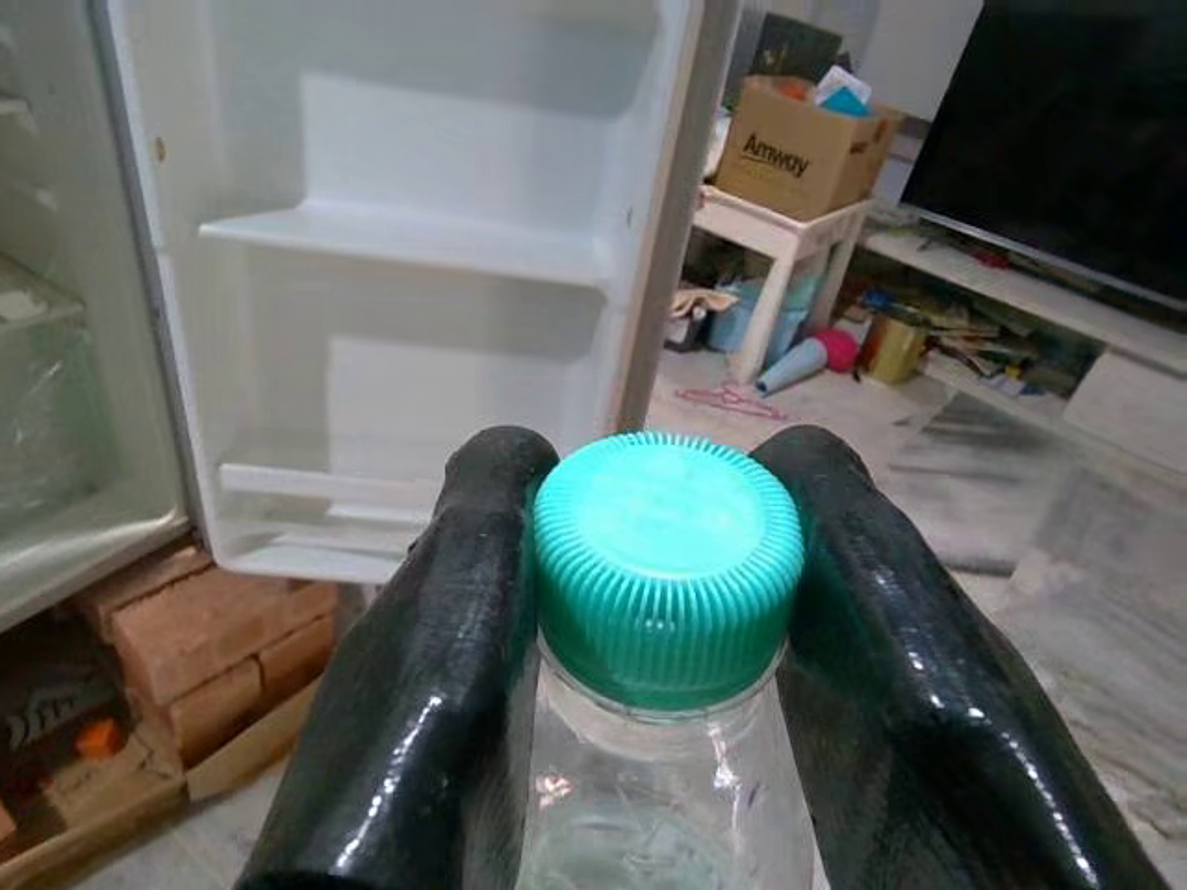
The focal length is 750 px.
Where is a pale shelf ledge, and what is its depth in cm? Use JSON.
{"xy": [316, 227], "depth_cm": 57.8}
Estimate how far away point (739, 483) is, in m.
0.084
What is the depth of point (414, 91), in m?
0.560
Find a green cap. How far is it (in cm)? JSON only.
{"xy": [670, 547], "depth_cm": 7.5}
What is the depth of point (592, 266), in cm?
59.4
